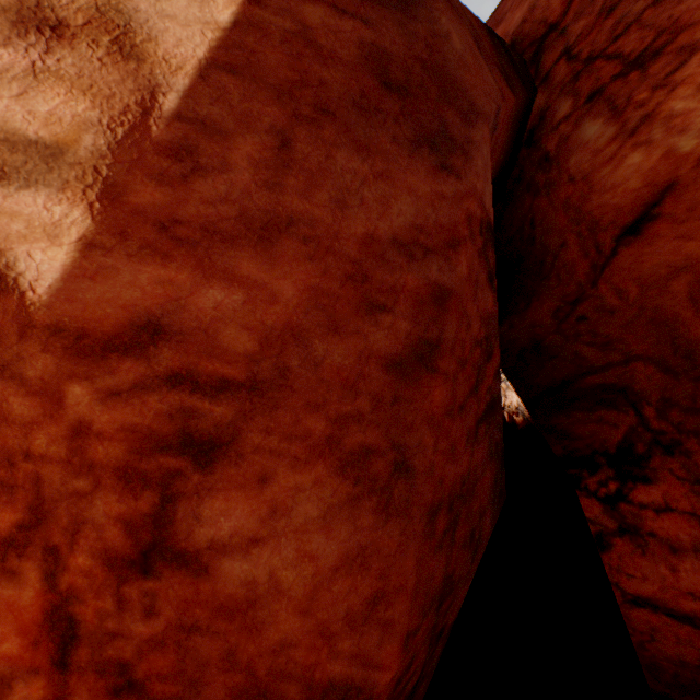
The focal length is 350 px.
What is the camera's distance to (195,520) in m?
1.58

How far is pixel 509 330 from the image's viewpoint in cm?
507

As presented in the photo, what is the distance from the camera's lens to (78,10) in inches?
65.7

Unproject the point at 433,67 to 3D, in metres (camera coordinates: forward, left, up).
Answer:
(2.26, -0.54, 1.83)

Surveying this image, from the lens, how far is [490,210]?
252cm

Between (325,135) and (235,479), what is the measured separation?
74.8 inches

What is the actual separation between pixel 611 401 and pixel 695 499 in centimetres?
111

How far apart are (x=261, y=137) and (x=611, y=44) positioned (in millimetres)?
4160

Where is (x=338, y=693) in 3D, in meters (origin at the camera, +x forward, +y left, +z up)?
(1.81, 0.06, -1.78)

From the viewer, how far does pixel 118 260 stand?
1.58 meters

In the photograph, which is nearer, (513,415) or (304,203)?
(304,203)

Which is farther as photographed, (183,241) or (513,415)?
(513,415)

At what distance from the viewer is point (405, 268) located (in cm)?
203

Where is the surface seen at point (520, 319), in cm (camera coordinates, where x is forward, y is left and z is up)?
(492, -239, 42)

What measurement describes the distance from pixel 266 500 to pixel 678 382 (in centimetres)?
410

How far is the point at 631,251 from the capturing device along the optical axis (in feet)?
12.1

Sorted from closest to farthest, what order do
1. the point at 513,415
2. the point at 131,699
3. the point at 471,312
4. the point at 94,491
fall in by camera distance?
the point at 94,491, the point at 131,699, the point at 471,312, the point at 513,415

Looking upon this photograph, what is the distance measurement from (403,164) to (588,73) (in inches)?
133

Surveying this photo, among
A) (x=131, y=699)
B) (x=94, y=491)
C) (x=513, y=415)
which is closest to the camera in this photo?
(x=94, y=491)

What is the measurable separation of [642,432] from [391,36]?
4312mm

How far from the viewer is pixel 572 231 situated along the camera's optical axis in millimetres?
4230

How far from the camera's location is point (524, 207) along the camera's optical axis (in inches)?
188

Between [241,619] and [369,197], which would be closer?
[241,619]
